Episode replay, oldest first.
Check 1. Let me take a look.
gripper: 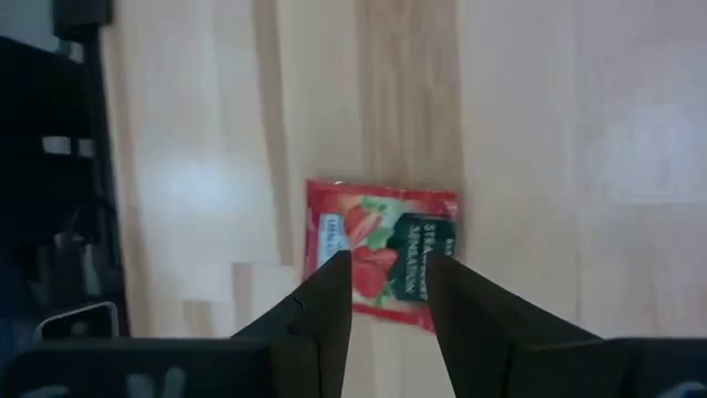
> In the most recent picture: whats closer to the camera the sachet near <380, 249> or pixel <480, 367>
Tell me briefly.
Pretty sure it's pixel <480, 367>.
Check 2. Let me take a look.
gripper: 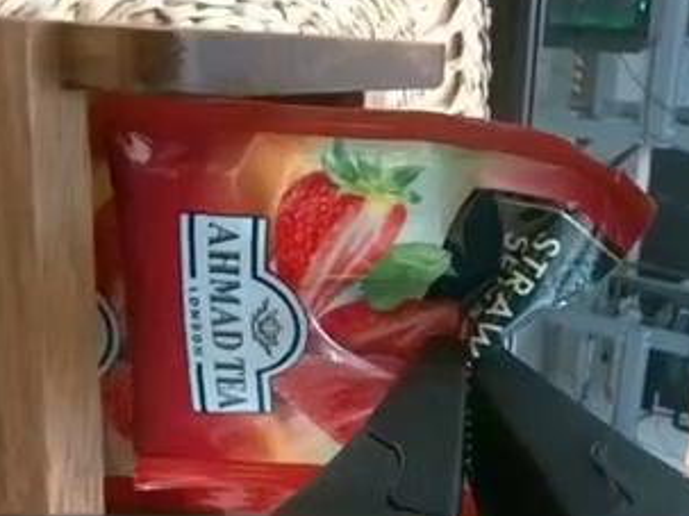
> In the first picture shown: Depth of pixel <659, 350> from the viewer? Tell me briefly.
It's about 35mm away.
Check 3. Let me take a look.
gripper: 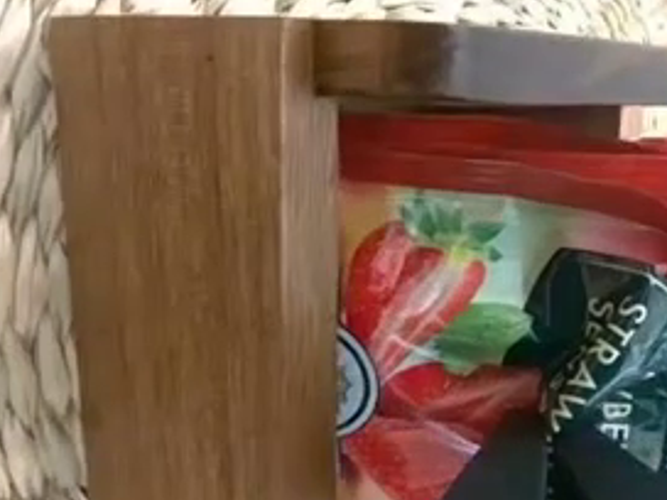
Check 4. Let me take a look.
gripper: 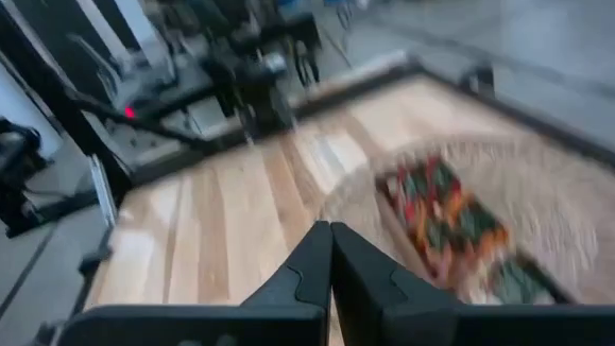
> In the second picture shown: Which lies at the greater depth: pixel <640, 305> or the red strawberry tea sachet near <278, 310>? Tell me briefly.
The more distant is pixel <640, 305>.
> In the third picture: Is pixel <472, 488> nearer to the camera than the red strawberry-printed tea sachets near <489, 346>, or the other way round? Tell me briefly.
Pixel <472, 488>, I think.
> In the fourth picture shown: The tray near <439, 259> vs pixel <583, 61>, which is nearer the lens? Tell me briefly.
The tray near <439, 259> is in front.
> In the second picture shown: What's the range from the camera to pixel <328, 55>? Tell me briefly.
It's roughly 104mm from the lens.
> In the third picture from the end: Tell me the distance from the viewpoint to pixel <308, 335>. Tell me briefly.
About 107mm.
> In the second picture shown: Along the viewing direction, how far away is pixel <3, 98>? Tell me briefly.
It's 90mm away.
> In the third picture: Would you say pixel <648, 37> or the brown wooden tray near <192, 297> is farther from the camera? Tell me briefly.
Farther: pixel <648, 37>
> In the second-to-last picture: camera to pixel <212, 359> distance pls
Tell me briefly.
Roughly 98mm.
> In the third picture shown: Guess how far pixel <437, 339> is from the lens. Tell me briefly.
About 102mm.
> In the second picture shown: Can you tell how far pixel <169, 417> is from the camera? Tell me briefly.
The camera is 115mm from pixel <169, 417>.
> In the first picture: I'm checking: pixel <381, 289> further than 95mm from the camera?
yes
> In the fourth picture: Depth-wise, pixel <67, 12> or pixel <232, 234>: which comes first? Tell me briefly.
pixel <232, 234>
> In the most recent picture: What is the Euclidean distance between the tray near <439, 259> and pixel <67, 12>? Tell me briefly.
They're about 3969mm apart.
